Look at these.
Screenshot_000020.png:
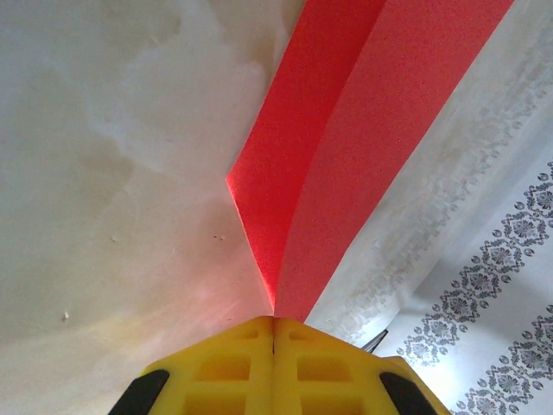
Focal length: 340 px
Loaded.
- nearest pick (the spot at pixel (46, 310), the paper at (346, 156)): the spot at pixel (46, 310)
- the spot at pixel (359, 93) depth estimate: 9.6 cm
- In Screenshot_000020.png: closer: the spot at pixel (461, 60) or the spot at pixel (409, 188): the spot at pixel (461, 60)
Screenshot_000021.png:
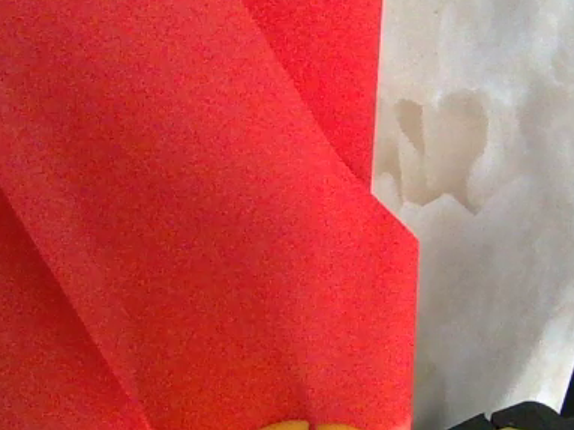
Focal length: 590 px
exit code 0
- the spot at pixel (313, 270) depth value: 8.5 cm
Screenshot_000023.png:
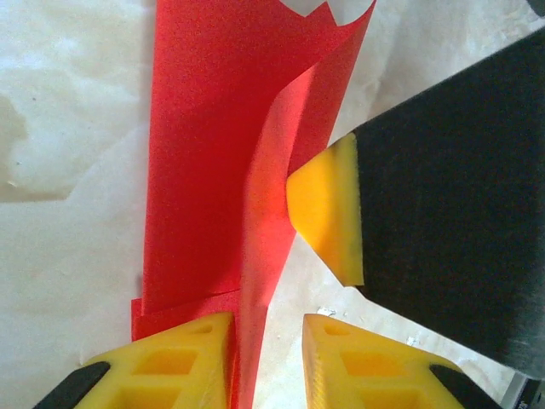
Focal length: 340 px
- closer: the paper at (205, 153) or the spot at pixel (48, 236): the spot at pixel (48, 236)
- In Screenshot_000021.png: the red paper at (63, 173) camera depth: 6.2 cm
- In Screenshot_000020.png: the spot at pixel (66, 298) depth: 7.0 cm
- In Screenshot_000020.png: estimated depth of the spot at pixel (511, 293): 59.0 cm
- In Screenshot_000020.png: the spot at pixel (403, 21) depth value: 9.3 cm
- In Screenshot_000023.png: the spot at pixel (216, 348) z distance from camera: 7.0 cm
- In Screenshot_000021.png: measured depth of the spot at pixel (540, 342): 19.8 cm
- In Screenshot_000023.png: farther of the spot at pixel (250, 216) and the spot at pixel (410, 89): the spot at pixel (410, 89)
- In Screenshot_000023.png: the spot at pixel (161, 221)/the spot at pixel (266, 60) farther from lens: the spot at pixel (266, 60)
